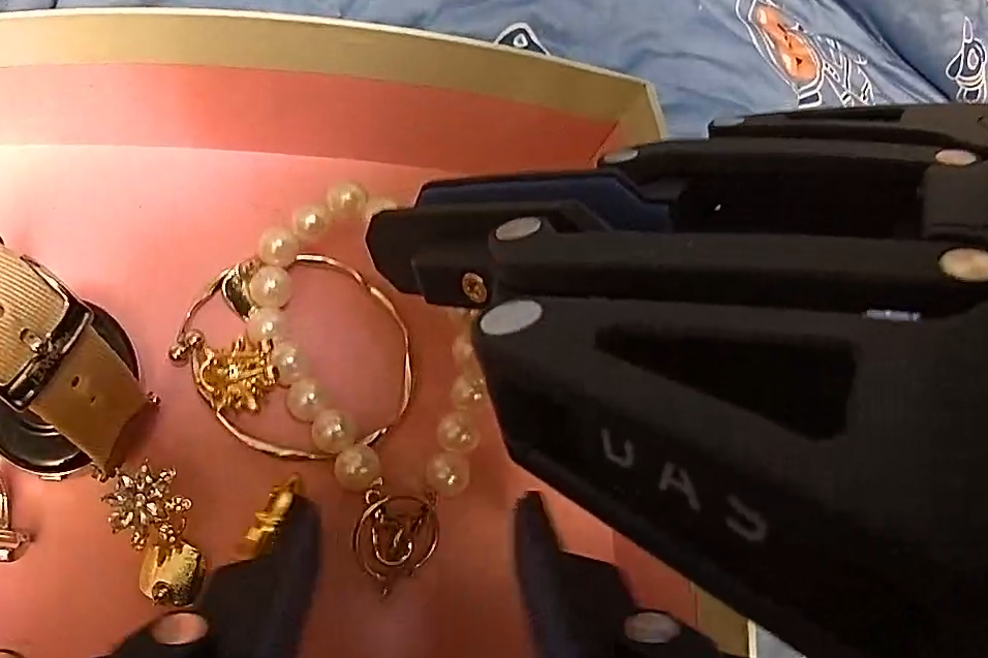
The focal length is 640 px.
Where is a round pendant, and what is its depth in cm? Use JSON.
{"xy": [396, 535], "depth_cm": 13.5}
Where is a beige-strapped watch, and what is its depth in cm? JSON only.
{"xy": [50, 354], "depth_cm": 8.2}
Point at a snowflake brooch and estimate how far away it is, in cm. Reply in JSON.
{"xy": [148, 504], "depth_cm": 11.4}
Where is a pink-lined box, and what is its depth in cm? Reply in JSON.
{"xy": [256, 29], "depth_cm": 12.2}
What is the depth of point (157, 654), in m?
0.070
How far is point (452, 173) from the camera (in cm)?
17.4
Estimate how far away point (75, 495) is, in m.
0.120
